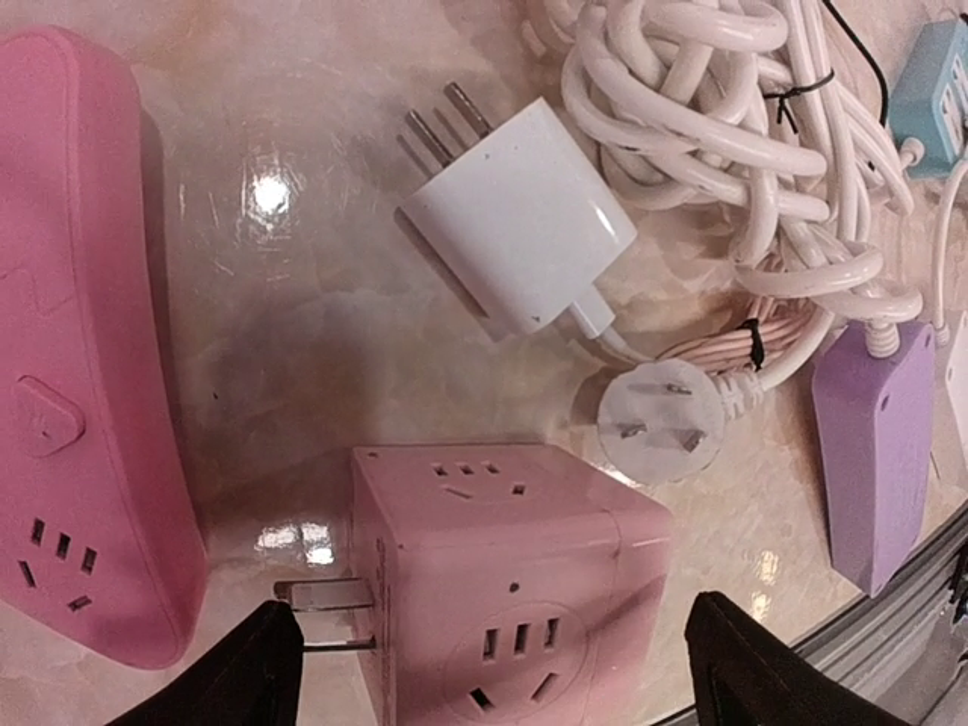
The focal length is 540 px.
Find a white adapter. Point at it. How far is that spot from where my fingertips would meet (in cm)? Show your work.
Where the fingertips would meet: pixel (492, 628), depth: about 9.4 cm
White adapter: pixel (519, 212), depth: about 11.4 cm
Forward = object depth - fingertip depth = 11.4 - 9.4 = 2.0 cm
Right of the fingertips: about 0.6 cm
Down from the fingertips: about -8.4 cm
Straight-line distance = sqrt(forward^2 + right^2 + down^2) = sqrt(2.0^2 + 0.6^2 + (-8.4)^2) = 8.7 cm
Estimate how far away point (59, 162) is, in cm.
6.2
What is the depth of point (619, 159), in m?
0.140
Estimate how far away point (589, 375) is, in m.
0.158
